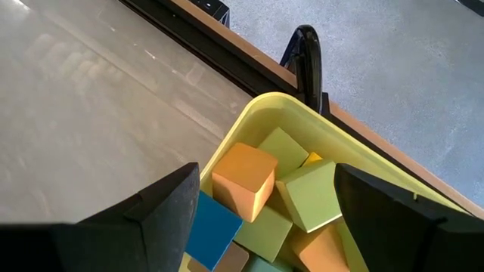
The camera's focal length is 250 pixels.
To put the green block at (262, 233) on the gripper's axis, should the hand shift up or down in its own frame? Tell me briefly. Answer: Go down.
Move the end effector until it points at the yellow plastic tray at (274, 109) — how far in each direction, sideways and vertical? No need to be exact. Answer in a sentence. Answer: Along its own axes, the gripper should go toward the yellow plastic tray at (274, 109) by 1 cm right and 2 cm up.
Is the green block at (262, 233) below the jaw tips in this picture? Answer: Yes.
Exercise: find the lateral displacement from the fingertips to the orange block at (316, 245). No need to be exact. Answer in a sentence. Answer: In the left-right direction, the orange block at (316, 245) is displaced from the claw by 4 cm right.
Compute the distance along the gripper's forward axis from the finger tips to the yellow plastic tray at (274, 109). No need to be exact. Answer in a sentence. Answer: Along the tool axis, the yellow plastic tray at (274, 109) sits beyond the tool tip by 5 cm.
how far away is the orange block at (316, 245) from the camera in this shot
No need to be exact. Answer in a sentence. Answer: The estimated depth of the orange block at (316, 245) from the camera is 15 cm.
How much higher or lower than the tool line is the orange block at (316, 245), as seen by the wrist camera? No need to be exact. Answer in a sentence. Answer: The up/down offset of the orange block at (316, 245) from the tool axis, in the end effector's frame, is 6 cm down.
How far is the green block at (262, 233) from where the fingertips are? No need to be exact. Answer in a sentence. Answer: The gap from the gripper tips to the green block at (262, 233) is around 6 cm.
